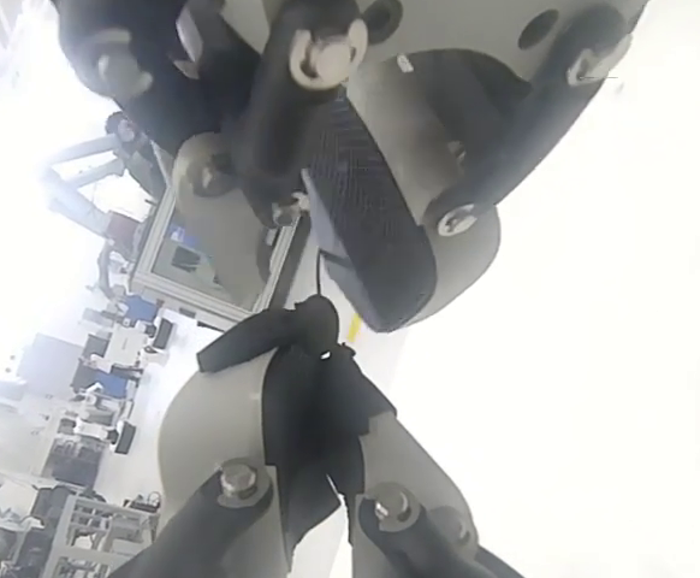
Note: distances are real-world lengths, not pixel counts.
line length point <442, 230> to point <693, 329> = 22 cm
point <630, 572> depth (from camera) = 24 cm
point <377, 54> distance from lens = 7 cm
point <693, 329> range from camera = 27 cm
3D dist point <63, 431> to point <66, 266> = 170 cm
